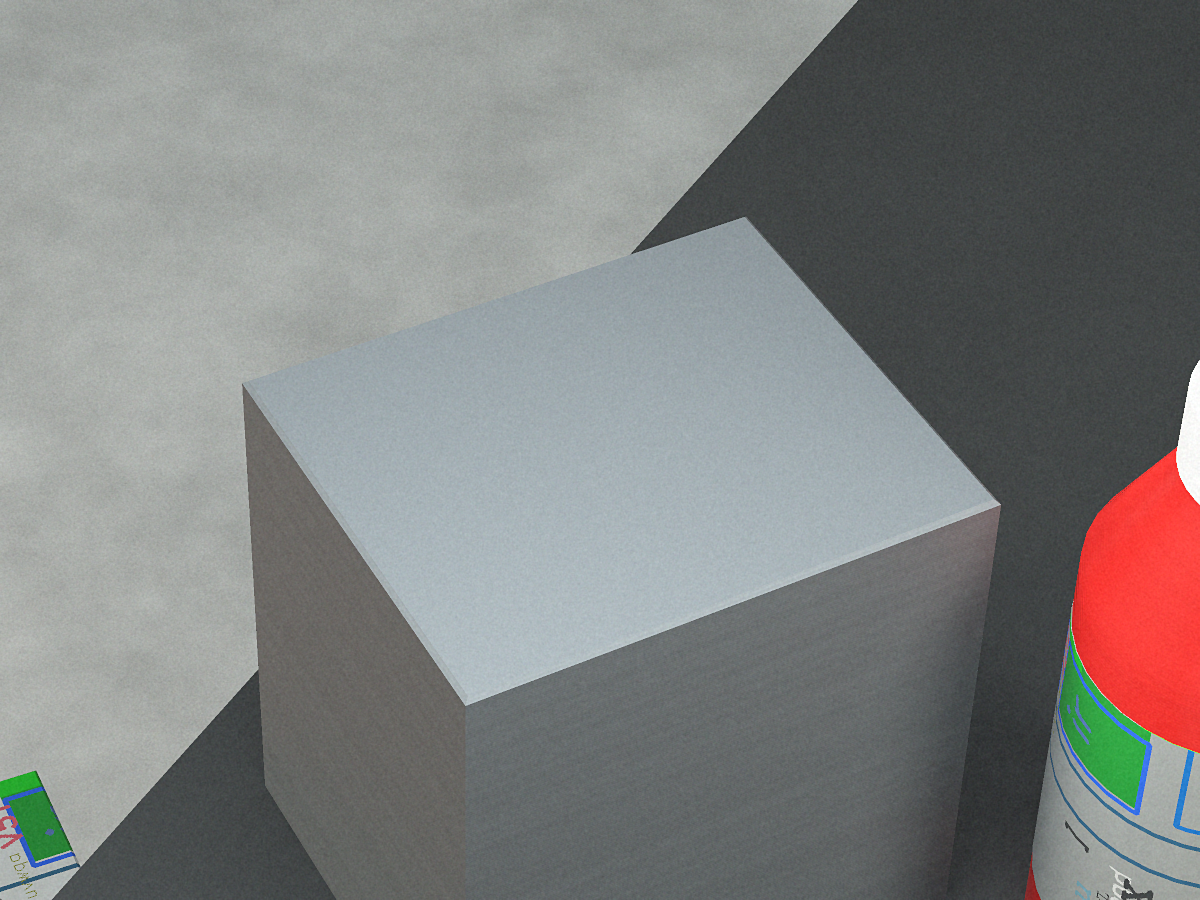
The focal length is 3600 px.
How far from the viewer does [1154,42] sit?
767mm

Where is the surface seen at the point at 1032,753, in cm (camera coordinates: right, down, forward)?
(7.4, 5.2, 61.7)

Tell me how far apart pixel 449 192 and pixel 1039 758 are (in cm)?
90.7

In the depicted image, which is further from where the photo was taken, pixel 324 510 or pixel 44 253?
pixel 44 253

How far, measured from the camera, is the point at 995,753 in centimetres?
61.7

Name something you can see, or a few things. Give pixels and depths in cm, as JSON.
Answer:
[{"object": "box", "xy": [617, 597], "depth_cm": 51.1}]

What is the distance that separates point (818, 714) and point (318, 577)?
3.06 inches

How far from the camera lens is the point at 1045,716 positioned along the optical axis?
0.62 meters

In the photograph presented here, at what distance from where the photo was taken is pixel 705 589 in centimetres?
51.3

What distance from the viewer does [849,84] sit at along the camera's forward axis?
753 millimetres

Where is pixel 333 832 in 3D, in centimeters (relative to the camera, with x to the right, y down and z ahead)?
(-4.3, 6.1, 57.7)

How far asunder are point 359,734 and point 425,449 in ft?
0.15

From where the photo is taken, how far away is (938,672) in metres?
0.55

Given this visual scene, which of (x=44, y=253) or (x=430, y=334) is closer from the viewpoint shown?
(x=430, y=334)

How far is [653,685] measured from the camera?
51.5 cm

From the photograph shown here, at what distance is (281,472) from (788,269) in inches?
3.44

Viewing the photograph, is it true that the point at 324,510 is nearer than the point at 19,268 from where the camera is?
Yes

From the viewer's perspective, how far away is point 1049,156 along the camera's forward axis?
0.74 metres
